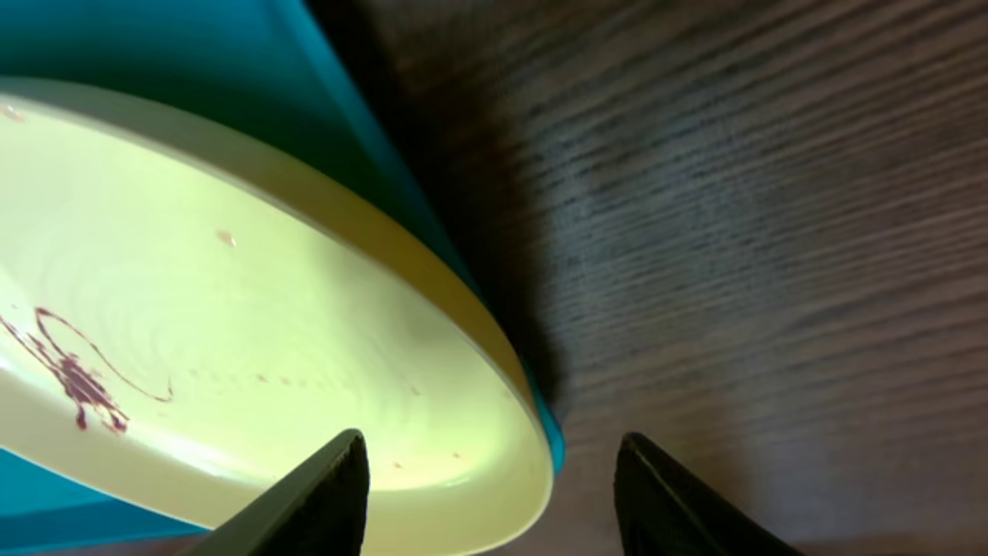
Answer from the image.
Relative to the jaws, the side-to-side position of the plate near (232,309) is 6.7 cm left.
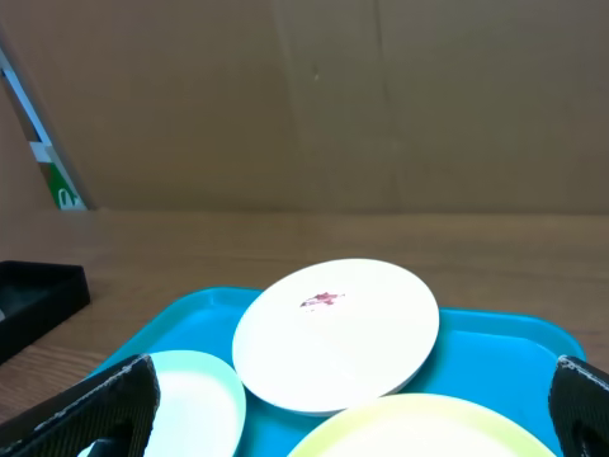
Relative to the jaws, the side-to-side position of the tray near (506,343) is 13.4 cm right.
